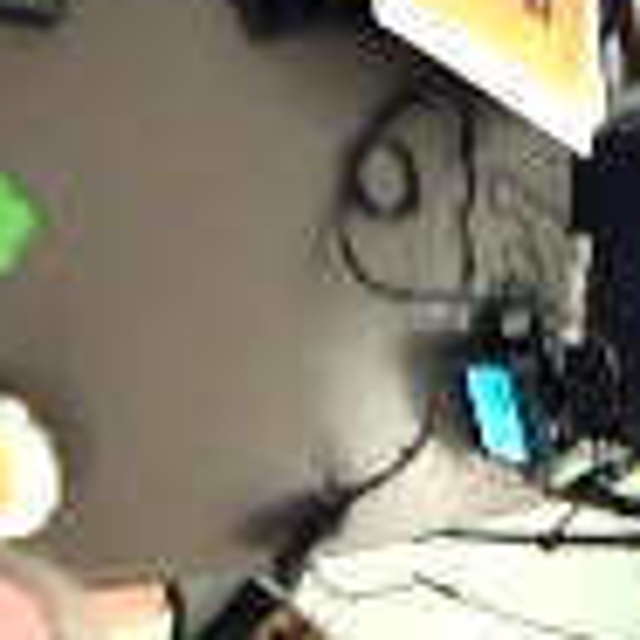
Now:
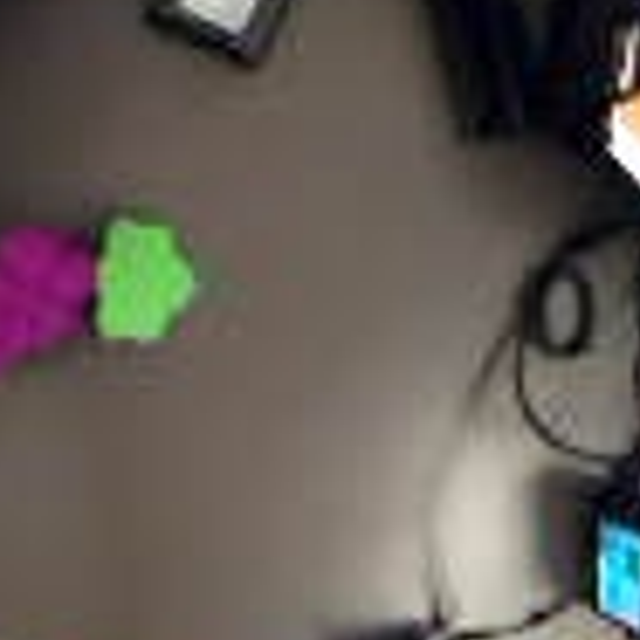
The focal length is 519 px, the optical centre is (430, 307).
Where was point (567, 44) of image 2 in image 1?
out of view
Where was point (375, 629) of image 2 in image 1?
[274, 506]
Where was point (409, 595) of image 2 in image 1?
[300, 469]
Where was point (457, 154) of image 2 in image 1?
[255, 57]
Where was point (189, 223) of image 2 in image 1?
[20, 167]
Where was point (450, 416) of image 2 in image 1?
[299, 294]
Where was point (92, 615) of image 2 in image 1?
hidden
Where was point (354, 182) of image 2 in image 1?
[157, 100]
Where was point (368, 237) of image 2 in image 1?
[178, 145]
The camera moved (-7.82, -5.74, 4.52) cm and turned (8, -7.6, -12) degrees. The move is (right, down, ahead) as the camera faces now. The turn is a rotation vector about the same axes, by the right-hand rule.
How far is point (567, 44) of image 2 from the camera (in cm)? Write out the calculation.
Match in image 1: out of view, so can't triangulate
Estimated depth ≈ 43.5 cm
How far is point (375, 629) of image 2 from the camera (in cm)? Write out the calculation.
Match in image 1: (274, 506)
Lens distortion: too large to triangulate
Estimated depth ≈ 37.3 cm
